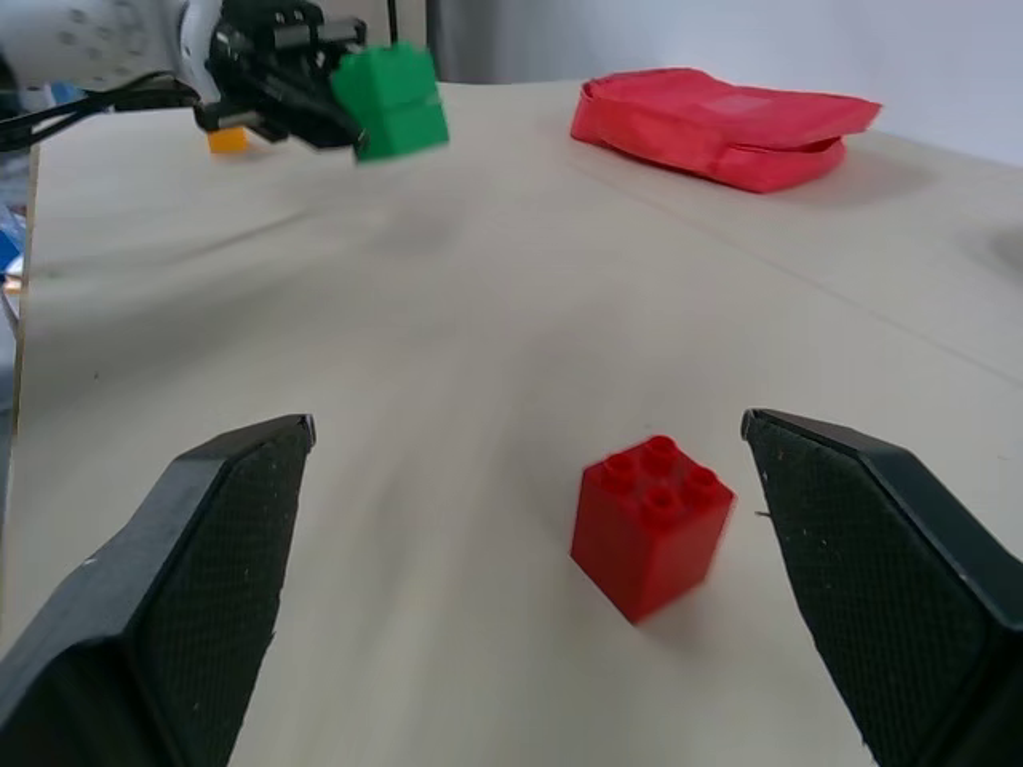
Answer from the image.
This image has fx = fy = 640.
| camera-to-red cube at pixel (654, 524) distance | 16.1 centimeters. |
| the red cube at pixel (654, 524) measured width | 4.6 centimeters. |
